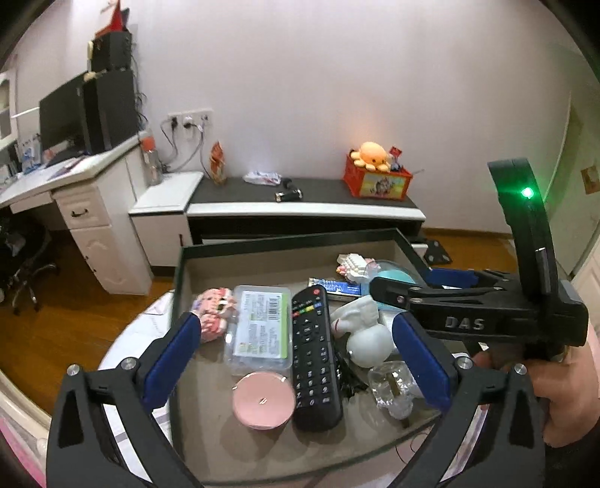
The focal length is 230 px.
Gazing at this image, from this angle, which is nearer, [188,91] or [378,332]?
[378,332]

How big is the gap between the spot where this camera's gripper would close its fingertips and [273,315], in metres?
0.088

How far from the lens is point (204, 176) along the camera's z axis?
1.201m

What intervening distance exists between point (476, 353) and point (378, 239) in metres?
0.195

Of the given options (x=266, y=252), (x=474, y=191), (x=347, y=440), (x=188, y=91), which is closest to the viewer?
(x=347, y=440)

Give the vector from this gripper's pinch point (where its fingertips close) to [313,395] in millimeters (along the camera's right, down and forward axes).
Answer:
(16, 89, 34)

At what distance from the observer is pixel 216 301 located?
0.205 m

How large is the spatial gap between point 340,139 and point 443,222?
115.0cm

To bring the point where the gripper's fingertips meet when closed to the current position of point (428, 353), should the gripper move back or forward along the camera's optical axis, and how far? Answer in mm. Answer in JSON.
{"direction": "back", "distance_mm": 58}

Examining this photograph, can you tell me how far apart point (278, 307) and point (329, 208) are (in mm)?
875

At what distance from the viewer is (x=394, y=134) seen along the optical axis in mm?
1149

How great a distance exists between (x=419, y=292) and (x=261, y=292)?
151 millimetres

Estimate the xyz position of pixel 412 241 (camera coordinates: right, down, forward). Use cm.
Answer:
(63.5, -3.1, 113.5)

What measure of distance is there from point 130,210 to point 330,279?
3.404ft

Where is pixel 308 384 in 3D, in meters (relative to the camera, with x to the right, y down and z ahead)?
(0.012, 0.117, 0.173)

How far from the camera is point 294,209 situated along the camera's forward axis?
39.55 inches

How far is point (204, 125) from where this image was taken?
40.18 inches

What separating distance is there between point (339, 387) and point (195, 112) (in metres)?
1.264

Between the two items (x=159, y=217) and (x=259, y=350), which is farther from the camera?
(x=159, y=217)

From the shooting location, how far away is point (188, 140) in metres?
1.050

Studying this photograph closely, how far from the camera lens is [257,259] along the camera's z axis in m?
0.269

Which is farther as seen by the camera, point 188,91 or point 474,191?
point 474,191

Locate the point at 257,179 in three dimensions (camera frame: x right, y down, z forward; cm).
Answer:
(-19.7, -35.8, 117.2)

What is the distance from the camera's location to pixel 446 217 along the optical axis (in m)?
1.584

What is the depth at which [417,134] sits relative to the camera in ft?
3.775

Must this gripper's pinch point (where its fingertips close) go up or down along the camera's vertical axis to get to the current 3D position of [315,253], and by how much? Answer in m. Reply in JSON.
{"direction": "up", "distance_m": 0.028}

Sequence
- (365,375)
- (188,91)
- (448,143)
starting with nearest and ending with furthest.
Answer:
(365,375) < (188,91) < (448,143)
